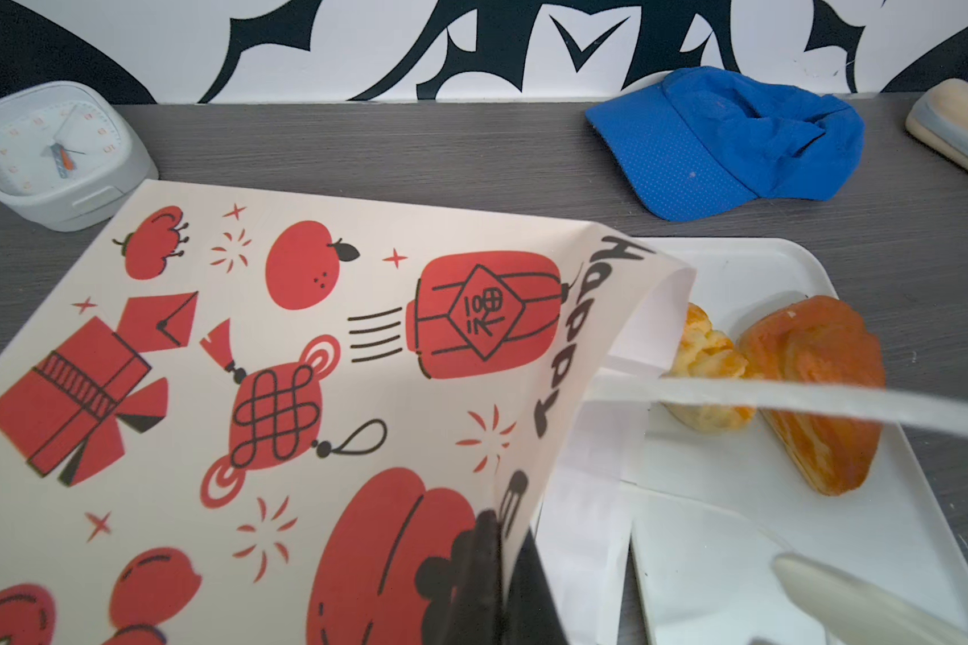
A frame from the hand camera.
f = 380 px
Question: Would you mind estimating how wide the blue cap is?
(A) 3.4 inches
(B) 5.5 inches
Answer: B

Question: Depth-wise, the blue cap or the brown pastry at (812,342): which comes first?
(A) the blue cap
(B) the brown pastry
Answer: B

Question: How much is the distance from the white tray at (877,531) to the brown pastry at (812,342)?
(A) 7.4 inches
(B) 3.4 inches
(C) 10.9 inches
(D) 5.0 inches
Answer: D

